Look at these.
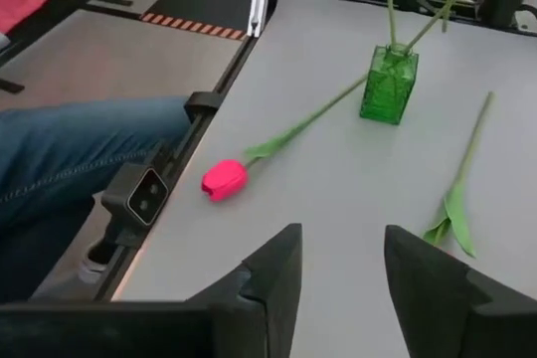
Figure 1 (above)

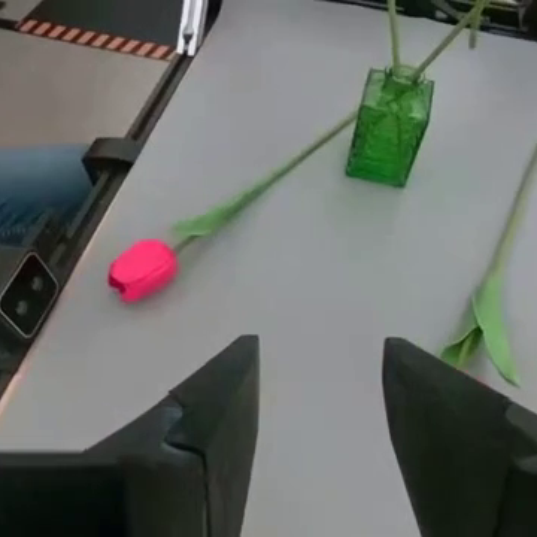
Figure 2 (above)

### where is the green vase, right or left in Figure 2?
Right.

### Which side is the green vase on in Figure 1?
Right.

